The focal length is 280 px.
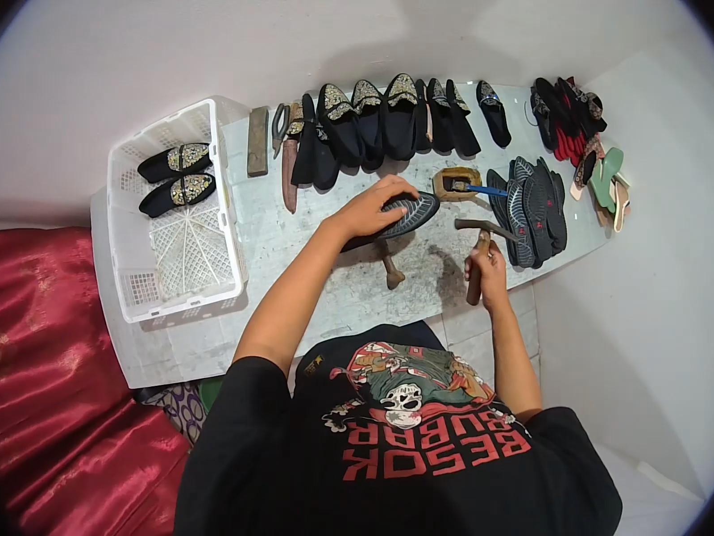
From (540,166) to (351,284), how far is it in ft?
2.349

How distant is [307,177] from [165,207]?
1.416 ft

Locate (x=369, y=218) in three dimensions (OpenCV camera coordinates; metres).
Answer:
(0.022, -0.086, 0.473)

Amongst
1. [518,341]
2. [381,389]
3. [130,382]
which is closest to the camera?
[381,389]

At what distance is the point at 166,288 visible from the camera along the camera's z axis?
0.647 meters

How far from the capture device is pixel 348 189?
0.705 m

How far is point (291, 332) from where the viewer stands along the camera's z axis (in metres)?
0.389

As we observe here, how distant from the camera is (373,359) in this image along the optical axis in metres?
0.410

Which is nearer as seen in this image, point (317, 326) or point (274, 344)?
point (274, 344)

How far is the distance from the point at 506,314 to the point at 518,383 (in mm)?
132

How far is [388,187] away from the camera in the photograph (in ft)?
1.582

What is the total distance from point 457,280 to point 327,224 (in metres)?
0.434

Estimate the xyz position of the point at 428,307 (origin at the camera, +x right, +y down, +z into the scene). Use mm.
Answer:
(191, 107, 720)

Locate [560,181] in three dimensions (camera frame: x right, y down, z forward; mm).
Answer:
(738, -312, 761)

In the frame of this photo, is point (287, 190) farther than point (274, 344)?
Yes

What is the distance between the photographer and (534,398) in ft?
1.230

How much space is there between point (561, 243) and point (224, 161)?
3.486 feet

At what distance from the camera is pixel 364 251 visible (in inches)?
27.70

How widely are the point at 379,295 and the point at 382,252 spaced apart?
4.41 inches

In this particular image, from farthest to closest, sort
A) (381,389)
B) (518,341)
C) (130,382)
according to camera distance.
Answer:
(130,382), (518,341), (381,389)

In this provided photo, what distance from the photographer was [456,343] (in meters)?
1.492

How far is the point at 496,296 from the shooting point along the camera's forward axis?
0.460 metres
